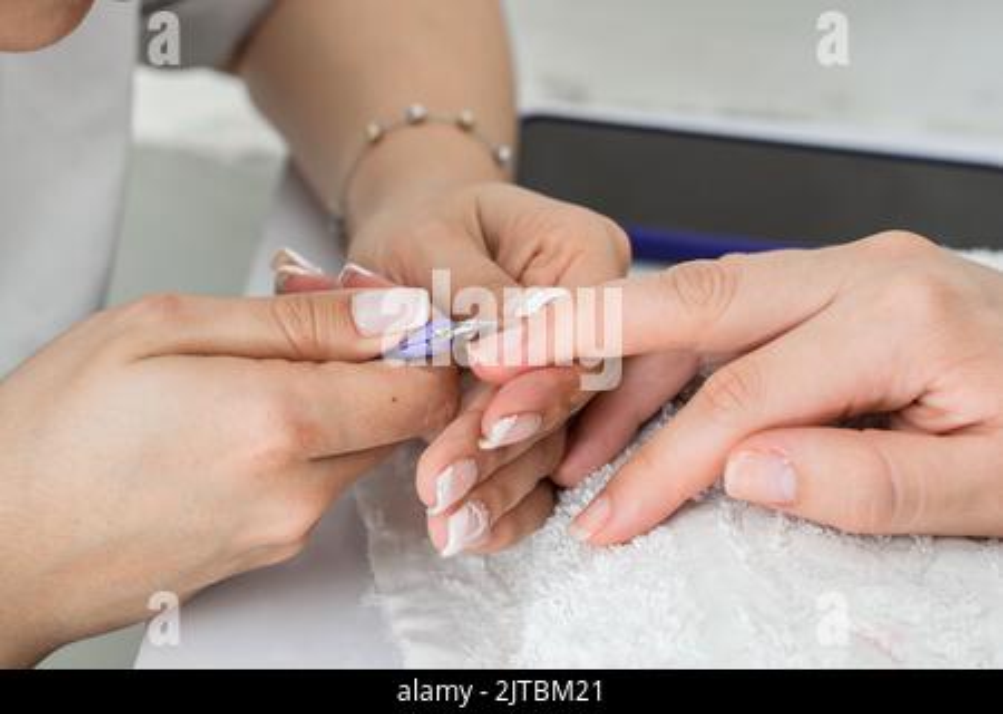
From this vantage point, how far off is the beaded bracelet (metres)? Digits only.
Answer: 0.636
What's the camera depth reading for the point at (830, 545) (metres)? Digits only.
Answer: 0.471
How much distance separates the camera from the point at (45, 76) (metres)? Digits only.
Answer: 0.592
Measure how far the point at (449, 284) and the beaded bracelet at (409, 123) are from each other. Measure in metres. Digits only.
Answer: 0.112
Estimate the distance between the camera and the point at (449, 284). Measure in metres. Digits only.
Answer: 0.539
For this image, determine the depth of the point at (326, 206). Measure in metres. Digits only.
Answer: 0.651
